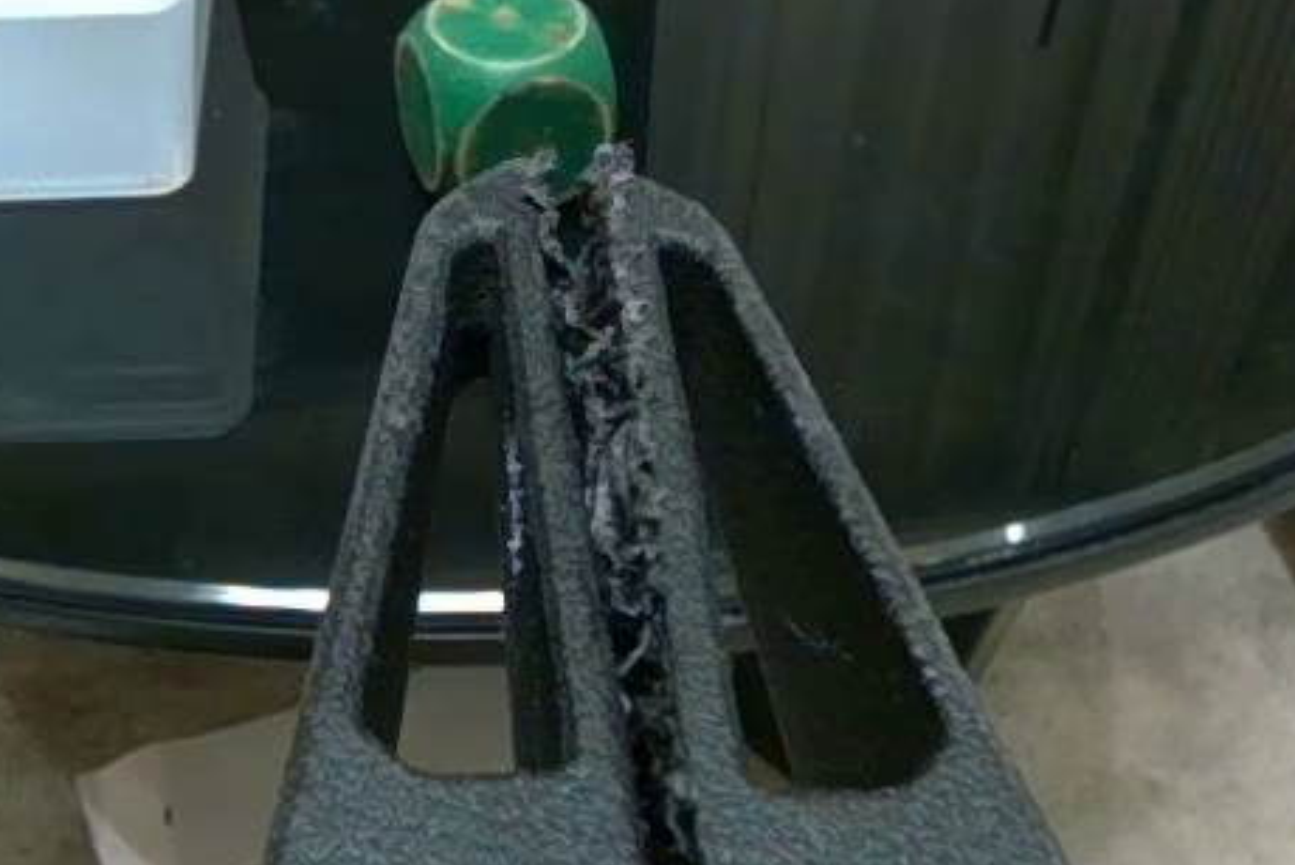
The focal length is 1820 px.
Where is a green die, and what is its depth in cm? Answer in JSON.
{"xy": [505, 49], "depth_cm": 47.0}
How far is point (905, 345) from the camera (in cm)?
46.6
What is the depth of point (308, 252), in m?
0.487
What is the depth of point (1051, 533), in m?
0.421
